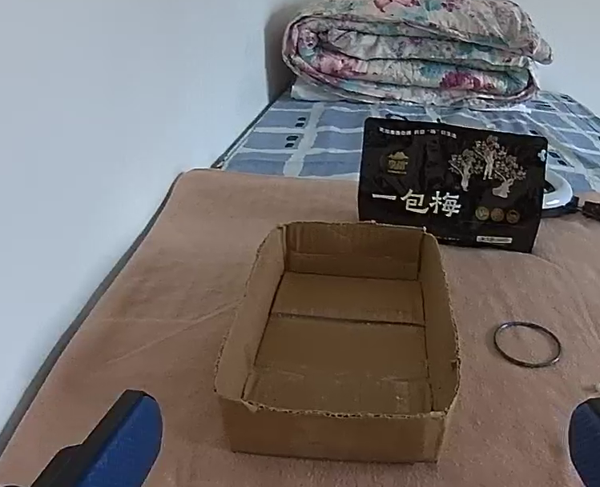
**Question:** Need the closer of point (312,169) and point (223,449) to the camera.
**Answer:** Point (223,449).

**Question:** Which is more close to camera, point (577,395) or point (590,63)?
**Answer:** Point (577,395).

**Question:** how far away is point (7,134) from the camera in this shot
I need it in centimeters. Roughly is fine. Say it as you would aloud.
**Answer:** Thirty-eight centimetres.

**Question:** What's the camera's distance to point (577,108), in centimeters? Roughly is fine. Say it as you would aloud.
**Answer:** One hundred forty-one centimetres.

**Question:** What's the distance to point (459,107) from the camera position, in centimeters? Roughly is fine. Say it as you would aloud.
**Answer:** One hundred twenty-nine centimetres.

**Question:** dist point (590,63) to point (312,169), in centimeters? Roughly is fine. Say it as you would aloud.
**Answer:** One hundred thirty-nine centimetres.

